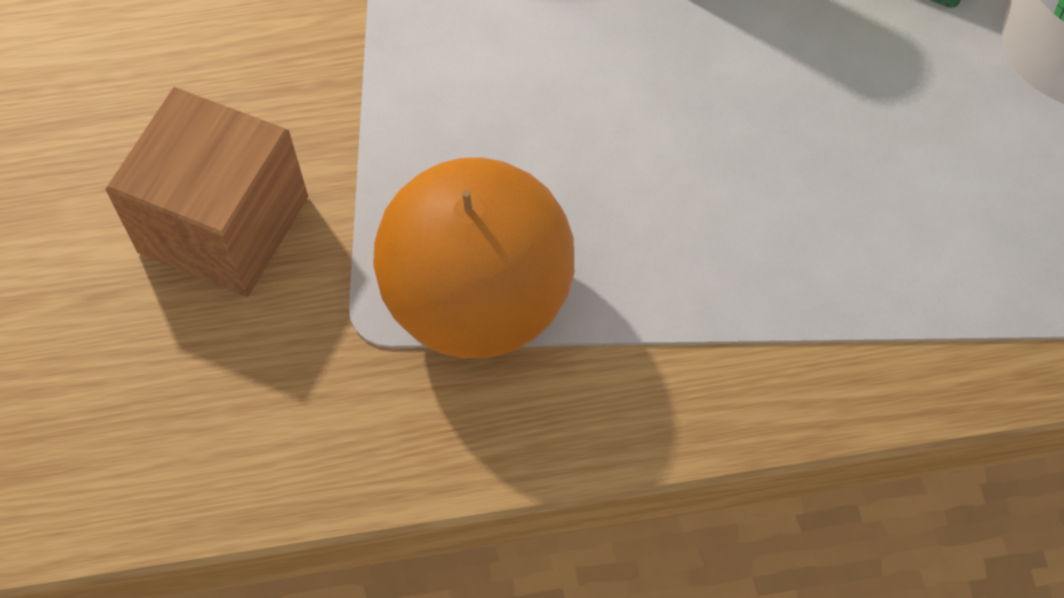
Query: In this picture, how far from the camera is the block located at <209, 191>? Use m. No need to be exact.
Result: 0.53 m.
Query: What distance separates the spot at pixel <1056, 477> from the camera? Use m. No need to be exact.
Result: 1.19 m.
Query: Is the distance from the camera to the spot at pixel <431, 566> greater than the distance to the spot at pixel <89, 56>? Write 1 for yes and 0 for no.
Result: 1
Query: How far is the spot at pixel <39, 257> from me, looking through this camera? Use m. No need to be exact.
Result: 0.57 m.
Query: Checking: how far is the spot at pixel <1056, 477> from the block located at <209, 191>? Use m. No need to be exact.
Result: 0.84 m.
